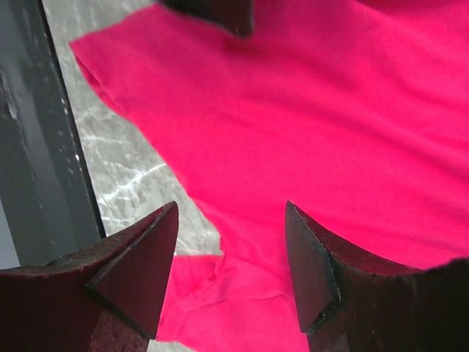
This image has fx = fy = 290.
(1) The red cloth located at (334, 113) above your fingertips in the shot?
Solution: yes
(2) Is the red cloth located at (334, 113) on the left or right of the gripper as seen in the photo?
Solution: right
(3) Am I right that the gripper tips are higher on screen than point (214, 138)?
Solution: no
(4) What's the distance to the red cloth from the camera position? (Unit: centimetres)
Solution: 25.1
